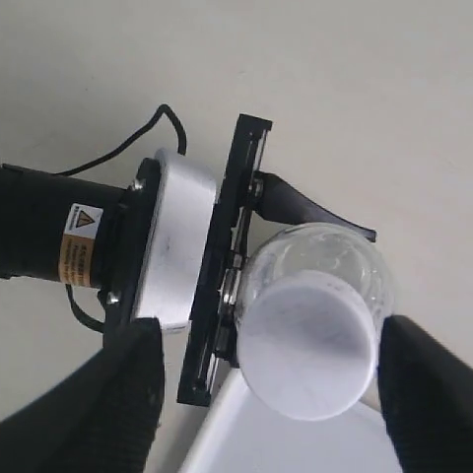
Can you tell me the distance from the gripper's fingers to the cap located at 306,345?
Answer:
9 millimetres from the fingertips.
